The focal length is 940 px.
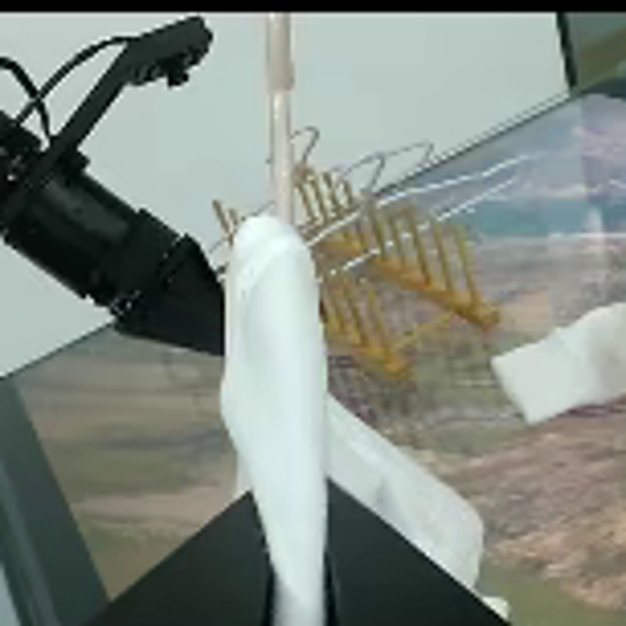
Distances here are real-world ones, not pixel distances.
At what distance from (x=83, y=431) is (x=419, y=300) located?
1.247 ft

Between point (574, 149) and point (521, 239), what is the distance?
0.24 metres

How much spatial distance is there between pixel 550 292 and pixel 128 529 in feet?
1.54

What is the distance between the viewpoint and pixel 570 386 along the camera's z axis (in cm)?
79.0

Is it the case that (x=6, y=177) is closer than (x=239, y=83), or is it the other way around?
(x=6, y=177)

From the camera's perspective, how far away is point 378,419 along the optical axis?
0.84 m

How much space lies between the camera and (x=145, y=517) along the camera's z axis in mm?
813

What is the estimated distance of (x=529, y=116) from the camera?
4.494 ft

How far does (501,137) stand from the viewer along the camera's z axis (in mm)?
1344

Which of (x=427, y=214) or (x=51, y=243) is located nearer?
(x=51, y=243)

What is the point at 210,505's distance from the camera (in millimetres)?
802

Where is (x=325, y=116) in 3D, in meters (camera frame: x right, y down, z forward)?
(0.015, -0.252, 1.244)

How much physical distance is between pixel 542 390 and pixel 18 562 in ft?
1.57

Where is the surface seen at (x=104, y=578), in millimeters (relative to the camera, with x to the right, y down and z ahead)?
(-172, 219, 756)

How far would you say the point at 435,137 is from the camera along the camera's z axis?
4.334ft

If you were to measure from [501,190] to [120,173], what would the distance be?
46.6 cm

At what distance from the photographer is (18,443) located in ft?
3.24

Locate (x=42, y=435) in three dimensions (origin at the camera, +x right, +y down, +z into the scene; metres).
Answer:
(-0.288, 0.131, 0.989)

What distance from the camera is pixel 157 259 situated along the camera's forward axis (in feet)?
2.06

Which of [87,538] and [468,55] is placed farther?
[468,55]

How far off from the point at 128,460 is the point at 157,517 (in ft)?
0.35
